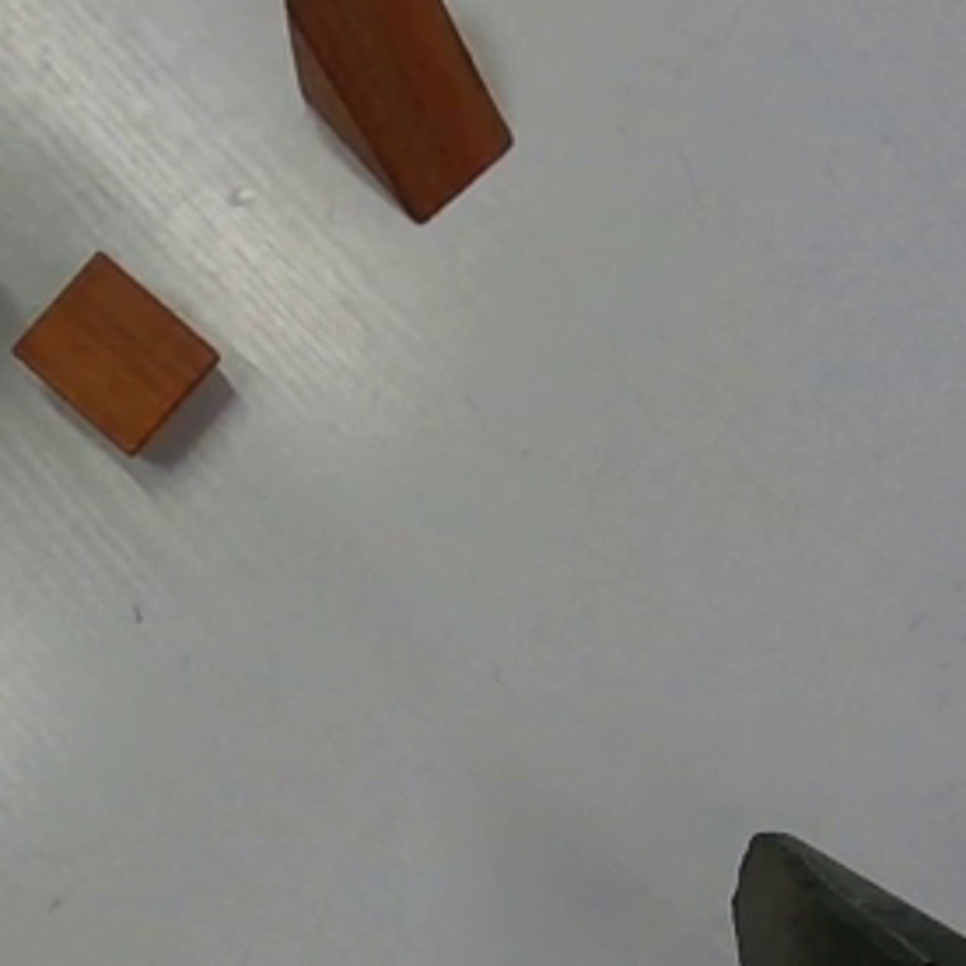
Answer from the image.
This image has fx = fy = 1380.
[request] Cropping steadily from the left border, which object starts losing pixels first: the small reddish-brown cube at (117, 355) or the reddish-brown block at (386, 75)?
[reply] the small reddish-brown cube
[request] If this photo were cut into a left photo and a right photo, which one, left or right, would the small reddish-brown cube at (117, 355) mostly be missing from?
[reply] right
